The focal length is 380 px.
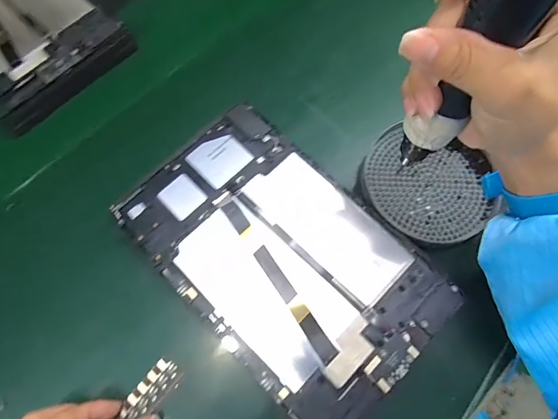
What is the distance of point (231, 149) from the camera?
318mm

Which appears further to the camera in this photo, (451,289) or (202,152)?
(202,152)

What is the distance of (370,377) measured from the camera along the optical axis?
259 mm

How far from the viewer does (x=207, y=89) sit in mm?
408

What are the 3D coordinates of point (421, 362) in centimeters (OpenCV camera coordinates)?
(11.2, 12.1, 29.6)

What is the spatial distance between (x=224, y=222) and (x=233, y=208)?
1.3 centimetres

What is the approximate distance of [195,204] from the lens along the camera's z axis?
303 mm

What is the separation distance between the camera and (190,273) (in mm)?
282

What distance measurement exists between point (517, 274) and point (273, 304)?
162 mm

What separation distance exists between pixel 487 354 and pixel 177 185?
11.04 inches

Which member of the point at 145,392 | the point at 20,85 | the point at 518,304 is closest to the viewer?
the point at 518,304

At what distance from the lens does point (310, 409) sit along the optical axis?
253 mm

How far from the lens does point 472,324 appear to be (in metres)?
0.30

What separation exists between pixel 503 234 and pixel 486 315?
3.69 inches

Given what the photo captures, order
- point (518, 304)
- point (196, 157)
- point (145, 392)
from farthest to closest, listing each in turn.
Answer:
point (196, 157) > point (145, 392) > point (518, 304)

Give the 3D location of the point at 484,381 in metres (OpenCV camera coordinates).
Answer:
(0.156, 0.131, 0.285)

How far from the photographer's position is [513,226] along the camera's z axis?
234 millimetres

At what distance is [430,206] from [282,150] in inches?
5.34

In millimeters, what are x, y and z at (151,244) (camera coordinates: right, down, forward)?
(-99, 27, 289)

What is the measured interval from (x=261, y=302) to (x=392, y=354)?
0.10m

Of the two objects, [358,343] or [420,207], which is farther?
[420,207]

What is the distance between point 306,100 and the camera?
0.36 metres

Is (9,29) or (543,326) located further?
(9,29)
